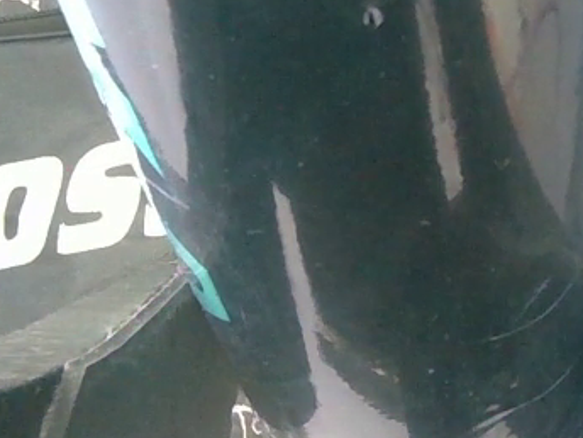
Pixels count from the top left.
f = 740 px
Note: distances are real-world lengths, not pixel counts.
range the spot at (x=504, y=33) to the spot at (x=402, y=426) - 56 mm.
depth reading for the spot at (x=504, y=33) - 72 mm.
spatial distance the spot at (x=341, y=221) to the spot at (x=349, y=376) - 25 mm.
